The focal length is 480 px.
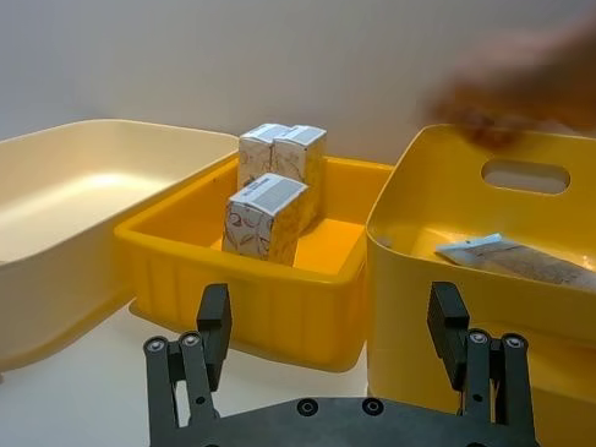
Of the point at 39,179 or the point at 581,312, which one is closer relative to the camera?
the point at 581,312

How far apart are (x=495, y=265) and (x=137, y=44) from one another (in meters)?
0.469

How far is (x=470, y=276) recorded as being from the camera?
0.204m

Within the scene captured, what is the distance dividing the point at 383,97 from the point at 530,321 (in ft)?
1.087

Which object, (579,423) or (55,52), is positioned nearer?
(579,423)

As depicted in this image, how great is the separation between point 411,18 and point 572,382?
13.30 inches

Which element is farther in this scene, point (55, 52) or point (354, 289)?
point (55, 52)

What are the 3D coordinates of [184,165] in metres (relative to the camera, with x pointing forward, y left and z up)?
(0.595, 0.141, 0.072)

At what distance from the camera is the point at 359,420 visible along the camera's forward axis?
0.388 ft

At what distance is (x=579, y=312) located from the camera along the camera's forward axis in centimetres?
20.5

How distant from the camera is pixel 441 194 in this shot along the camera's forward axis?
0.481 metres

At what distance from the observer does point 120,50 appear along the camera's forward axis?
581 mm

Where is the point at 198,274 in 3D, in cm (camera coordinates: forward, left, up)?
(32.9, 6.7, -3.5)

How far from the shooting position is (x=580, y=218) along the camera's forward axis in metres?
0.460

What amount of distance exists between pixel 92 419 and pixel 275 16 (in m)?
0.406

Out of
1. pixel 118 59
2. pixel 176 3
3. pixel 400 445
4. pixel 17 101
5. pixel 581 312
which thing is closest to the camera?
pixel 400 445

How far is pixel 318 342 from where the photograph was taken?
12.73 inches

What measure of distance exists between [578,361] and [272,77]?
1.286 ft

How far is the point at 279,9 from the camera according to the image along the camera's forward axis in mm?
493

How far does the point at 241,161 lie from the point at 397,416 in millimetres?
384

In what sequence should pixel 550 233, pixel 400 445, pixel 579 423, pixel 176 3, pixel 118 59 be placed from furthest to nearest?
pixel 118 59, pixel 176 3, pixel 550 233, pixel 579 423, pixel 400 445

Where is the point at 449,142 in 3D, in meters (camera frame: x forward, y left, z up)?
(0.461, -0.147, 0.078)

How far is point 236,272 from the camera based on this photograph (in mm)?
313
